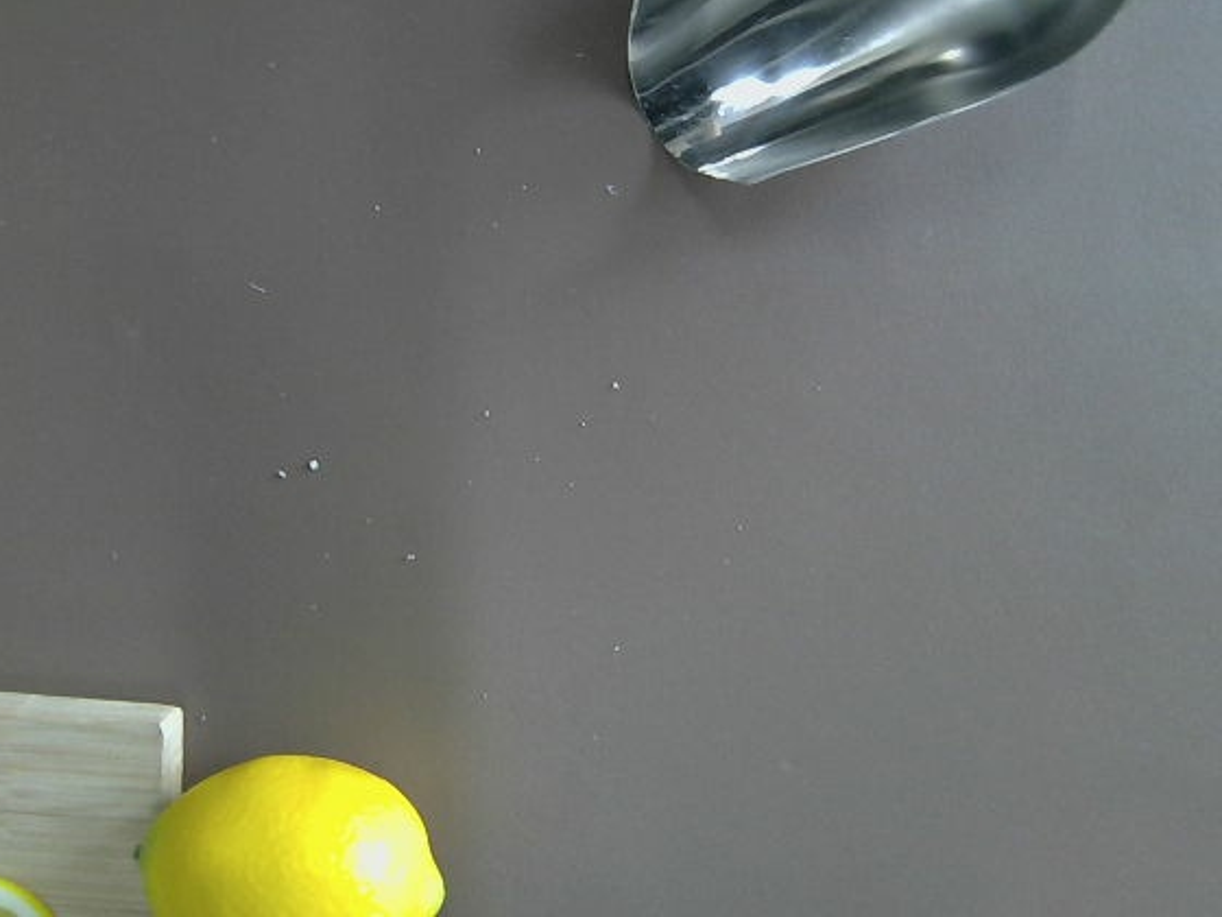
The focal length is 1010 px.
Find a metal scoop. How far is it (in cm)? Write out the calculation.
Pixel: (841, 9)
Edge pixels: (631, 26), (1103, 26)
Apparent size = 1103 − 631 = 472 px
Real size ≈ 13.2 cm
Distance from the camera = focal length × real size ÷ apparent size = 1010 × 13.2 ÷ 472 = 28.2 cm
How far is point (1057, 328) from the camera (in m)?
0.325
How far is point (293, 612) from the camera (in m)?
0.342
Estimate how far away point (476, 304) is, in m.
0.332
